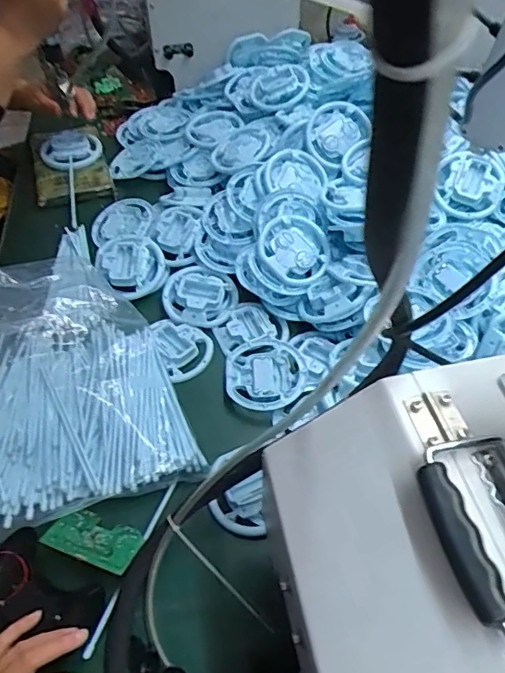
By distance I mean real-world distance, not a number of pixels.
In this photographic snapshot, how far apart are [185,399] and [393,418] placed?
0.399 metres

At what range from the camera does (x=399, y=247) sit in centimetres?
19.2

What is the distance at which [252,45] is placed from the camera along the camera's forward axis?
117.1cm

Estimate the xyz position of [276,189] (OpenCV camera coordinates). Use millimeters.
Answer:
(36, -222, 794)

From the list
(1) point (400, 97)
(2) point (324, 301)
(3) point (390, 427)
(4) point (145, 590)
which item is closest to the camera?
(1) point (400, 97)

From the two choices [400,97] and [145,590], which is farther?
[145,590]

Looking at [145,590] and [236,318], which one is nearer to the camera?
[145,590]

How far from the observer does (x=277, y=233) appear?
0.759m

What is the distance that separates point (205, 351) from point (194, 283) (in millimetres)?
111

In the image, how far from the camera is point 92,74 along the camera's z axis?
1.234 m

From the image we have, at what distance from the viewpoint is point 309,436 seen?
1.173 ft

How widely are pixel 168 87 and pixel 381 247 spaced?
1.192m

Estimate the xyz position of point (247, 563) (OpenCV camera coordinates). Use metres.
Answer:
(-0.005, 0.242, 0.561)

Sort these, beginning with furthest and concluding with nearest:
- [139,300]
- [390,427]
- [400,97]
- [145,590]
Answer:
[139,300], [145,590], [390,427], [400,97]

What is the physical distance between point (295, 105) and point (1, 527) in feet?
2.659

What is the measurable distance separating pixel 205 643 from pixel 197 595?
1.72 inches

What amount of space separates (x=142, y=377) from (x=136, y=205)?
0.367m

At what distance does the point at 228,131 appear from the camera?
994 millimetres

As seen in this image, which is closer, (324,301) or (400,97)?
(400,97)

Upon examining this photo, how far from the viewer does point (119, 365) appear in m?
0.645

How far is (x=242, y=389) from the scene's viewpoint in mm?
666

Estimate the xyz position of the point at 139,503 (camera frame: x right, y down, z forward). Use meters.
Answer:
(-0.124, 0.184, 0.581)

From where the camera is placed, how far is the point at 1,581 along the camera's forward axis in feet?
1.695
